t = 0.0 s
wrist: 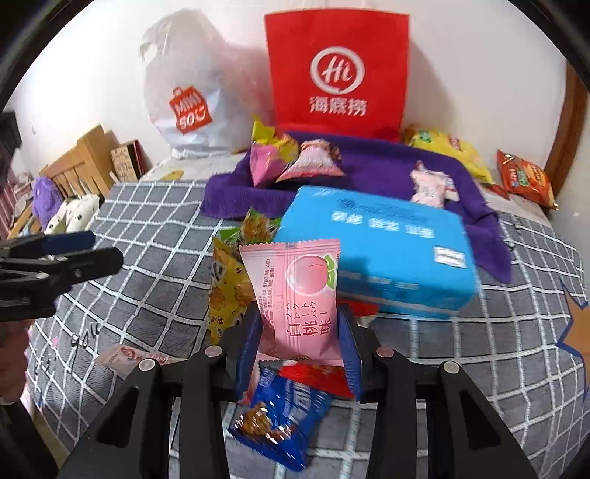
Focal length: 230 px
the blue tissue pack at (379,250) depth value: 5.8 in.
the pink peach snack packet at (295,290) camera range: 4.3 in.
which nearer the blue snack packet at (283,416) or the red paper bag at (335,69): The blue snack packet.
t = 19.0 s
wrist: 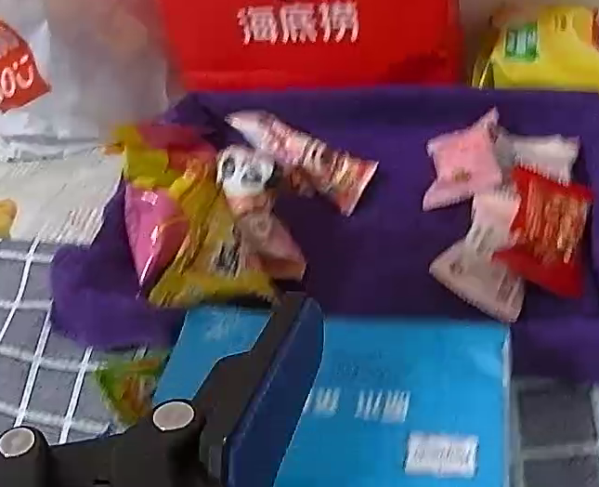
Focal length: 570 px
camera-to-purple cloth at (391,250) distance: 13.5 in.
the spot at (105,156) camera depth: 19.5 in.
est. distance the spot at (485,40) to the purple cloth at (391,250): 7.9 in.
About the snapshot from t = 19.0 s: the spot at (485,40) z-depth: 16.4 in.
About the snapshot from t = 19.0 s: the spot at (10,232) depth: 17.9 in.
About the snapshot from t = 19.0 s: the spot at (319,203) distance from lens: 15.2 in.
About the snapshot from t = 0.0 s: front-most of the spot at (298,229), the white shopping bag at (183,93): The spot at (298,229).
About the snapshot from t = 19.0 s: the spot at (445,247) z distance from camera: 13.0 in.
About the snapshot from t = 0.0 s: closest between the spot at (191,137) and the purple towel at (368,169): The purple towel at (368,169).
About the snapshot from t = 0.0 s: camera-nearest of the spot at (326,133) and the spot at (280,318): The spot at (280,318).
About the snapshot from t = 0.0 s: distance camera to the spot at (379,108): 11.7 in.
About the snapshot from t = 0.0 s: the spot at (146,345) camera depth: 6.1 in.
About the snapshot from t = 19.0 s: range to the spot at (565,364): 9.8 in.
